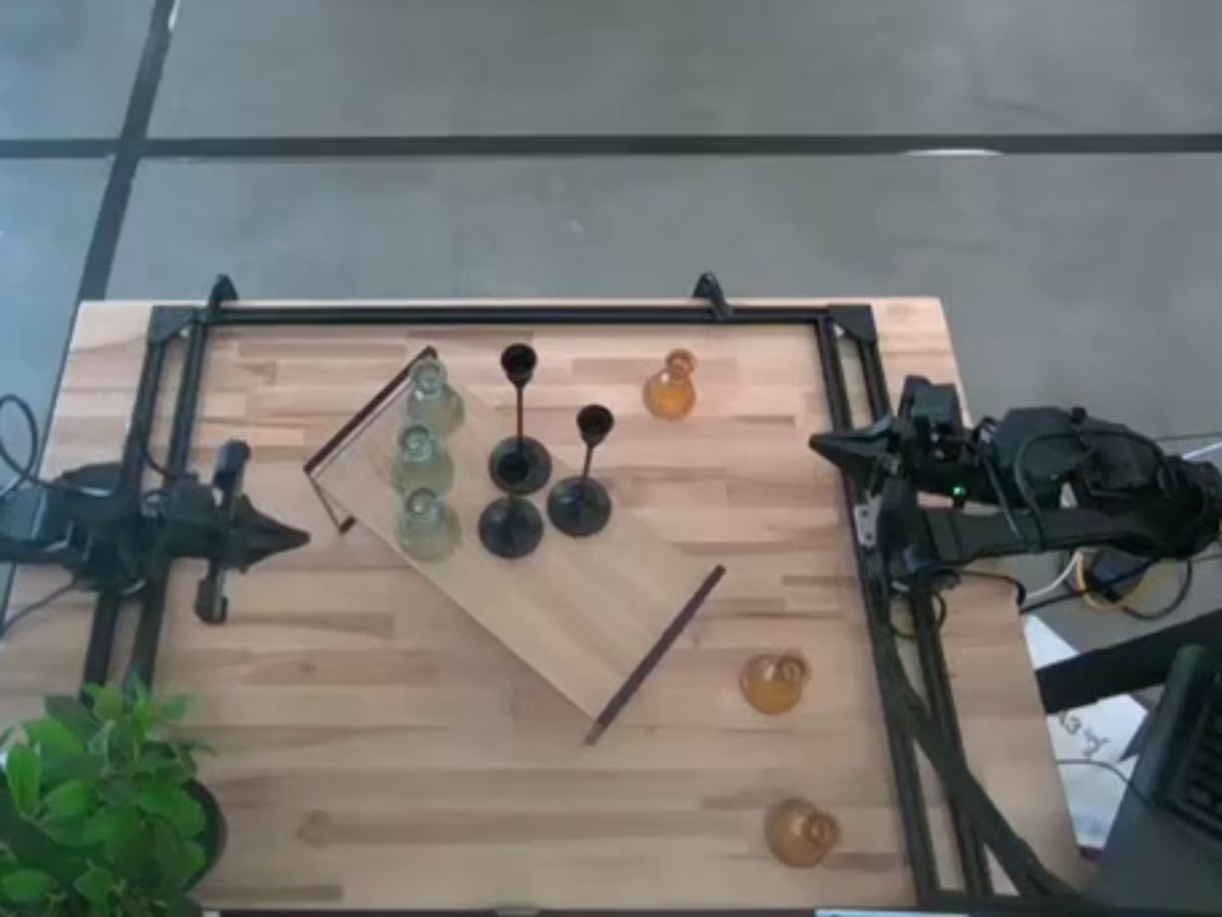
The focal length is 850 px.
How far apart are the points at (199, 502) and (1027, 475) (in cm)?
72.5
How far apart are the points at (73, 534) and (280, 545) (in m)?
0.195
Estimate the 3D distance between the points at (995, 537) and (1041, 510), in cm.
17.4
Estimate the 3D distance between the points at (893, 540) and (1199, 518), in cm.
35.6
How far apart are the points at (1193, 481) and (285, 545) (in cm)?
87.4
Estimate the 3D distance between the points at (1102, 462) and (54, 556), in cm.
97.1
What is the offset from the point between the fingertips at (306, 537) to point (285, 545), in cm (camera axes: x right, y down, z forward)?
-2.1, 0.8, -0.5
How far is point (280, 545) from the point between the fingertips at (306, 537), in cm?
2.8
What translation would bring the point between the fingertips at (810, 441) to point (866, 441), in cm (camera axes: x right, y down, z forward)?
4.6, 0.0, -2.3
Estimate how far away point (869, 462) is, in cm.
81.3
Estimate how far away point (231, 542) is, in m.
0.847
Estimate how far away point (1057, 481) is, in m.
0.696
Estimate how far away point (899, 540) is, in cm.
75.8
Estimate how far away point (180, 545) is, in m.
0.841
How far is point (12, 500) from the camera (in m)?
0.866
